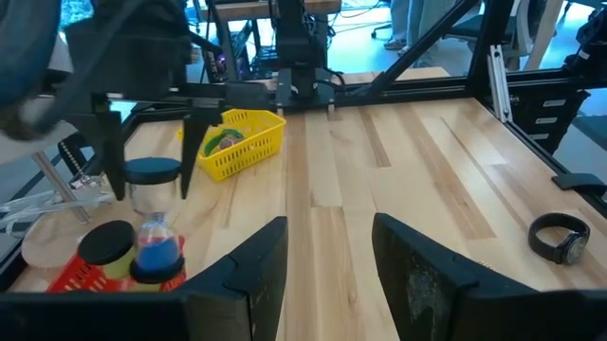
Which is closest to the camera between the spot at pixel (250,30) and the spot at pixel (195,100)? spot at pixel (195,100)
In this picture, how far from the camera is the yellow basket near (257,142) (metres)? 0.489
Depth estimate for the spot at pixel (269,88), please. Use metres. 0.759
